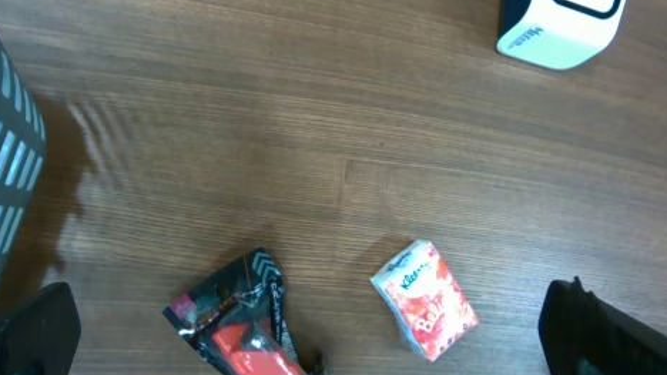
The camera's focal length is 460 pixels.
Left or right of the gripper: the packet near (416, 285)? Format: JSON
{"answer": "right"}
